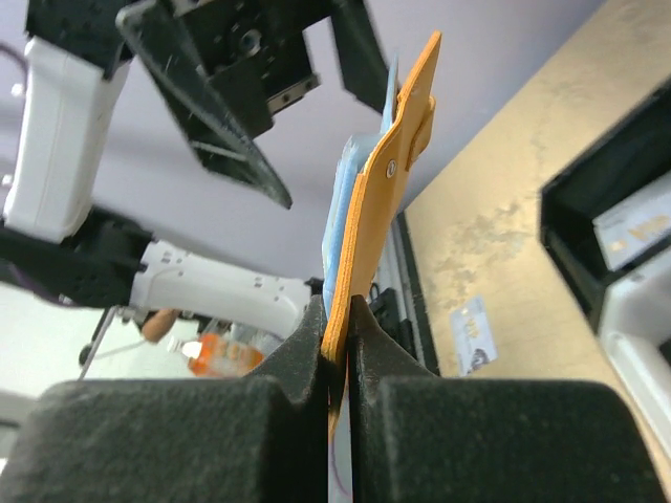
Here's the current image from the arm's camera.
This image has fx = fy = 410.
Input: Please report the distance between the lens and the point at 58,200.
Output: Approx. 36.4 cm.
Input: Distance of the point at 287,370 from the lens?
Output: Approx. 8.0 cm.
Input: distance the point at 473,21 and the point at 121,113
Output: Approx. 53.2 cm.
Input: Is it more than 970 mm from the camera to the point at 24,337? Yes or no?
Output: Yes.
